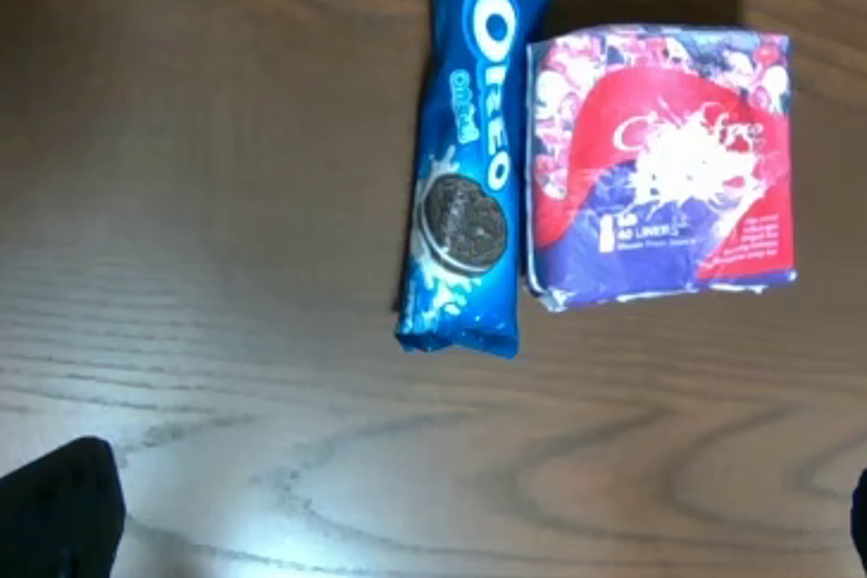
### Is the gripper's aim off the red-and-purple packet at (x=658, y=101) by no more than 0.041 m? Answer yes or no.
no

### Robot, how far forward along the gripper's pointing direction is the red-and-purple packet from your fingertips? No need to be exact.
0.25 m

